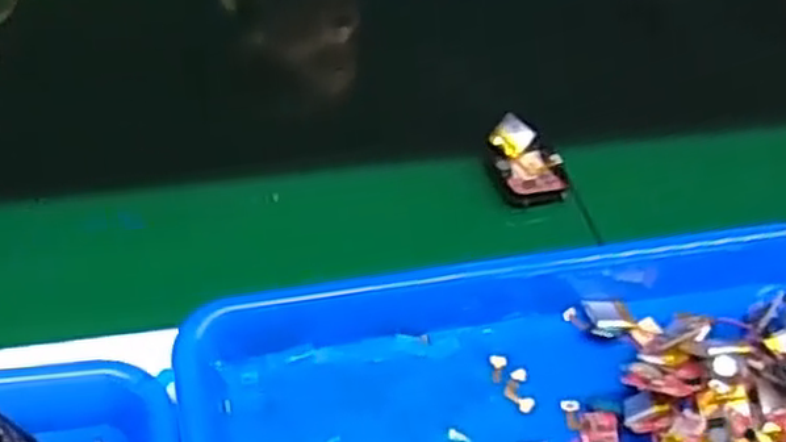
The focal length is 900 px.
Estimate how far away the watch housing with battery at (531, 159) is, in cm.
50.4
